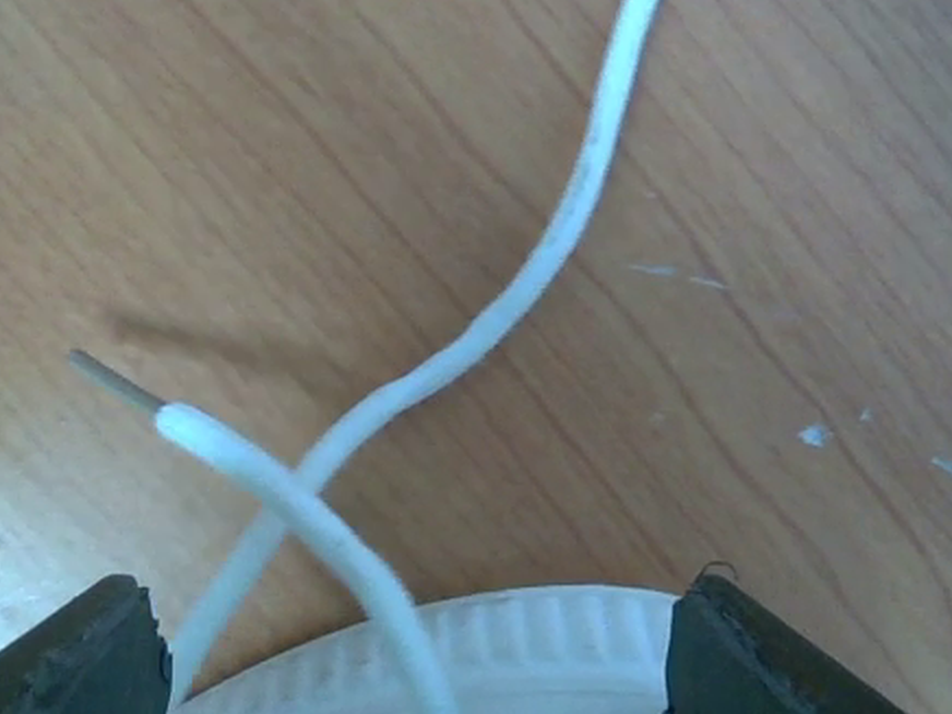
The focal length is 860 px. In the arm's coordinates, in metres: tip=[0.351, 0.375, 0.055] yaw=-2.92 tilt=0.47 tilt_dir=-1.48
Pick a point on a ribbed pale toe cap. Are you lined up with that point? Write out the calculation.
Ribbed pale toe cap: at (577, 688)
Where the gripper would land: (397, 531)
Offset right in the picture ≈ 0.029 m
Offset up in the picture ≈ -0.025 m
Picture right, in the arm's axes = (cos(yaw), sin(yaw)) = (cos(-2.92), sin(-2.92)) = (-0.976, -0.220)
Picture up, in the arm's axes = (-sin(yaw), cos(yaw)) = (0.220, -0.976)
Move = offset right × picture right + offset up × picture up = 0.029 × (-0.976, -0.220) + (-0.025) × (0.220, -0.976) = (-0.034, 0.018) m
New position = tip + move = (0.351, 0.375) + (-0.034, 0.018) = (0.317, 0.393) m
Distance to move = √((-0.034)² + 0.018²) = 0.038 m
Lined up (within 0.02 m)? 0.038 ≥ 0.02, so no
